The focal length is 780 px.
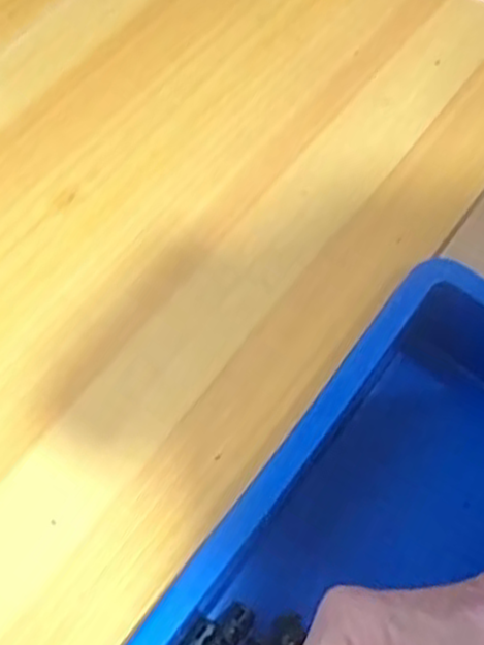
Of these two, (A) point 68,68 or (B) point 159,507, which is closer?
(B) point 159,507

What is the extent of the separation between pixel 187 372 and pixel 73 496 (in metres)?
0.08

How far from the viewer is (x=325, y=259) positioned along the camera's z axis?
0.41 m

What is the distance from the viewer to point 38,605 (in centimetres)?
34.6

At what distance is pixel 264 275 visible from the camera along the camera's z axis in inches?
16.03

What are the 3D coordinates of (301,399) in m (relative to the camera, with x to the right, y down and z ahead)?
(0.028, 0.036, 0.375)

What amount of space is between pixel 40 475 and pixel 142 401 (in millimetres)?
56

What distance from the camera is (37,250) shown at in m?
0.42

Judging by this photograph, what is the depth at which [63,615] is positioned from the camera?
1.129ft

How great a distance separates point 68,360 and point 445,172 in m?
0.23

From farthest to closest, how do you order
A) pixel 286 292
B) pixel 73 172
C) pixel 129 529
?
1. pixel 73 172
2. pixel 286 292
3. pixel 129 529

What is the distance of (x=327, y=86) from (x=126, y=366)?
214 millimetres

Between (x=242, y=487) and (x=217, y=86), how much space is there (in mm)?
248

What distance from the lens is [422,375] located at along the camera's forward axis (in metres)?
0.43

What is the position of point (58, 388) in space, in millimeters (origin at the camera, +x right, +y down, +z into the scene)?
(-89, 32, 385)

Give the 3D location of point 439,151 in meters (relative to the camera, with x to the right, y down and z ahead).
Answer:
(0.112, -0.097, 0.437)

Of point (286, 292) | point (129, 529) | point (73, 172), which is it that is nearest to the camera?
point (129, 529)

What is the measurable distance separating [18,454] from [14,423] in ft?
0.05

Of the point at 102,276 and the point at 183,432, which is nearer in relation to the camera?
the point at 183,432

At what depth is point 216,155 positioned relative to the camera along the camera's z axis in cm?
44.9

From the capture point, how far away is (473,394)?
43.4 cm

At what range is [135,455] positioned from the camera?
367 mm
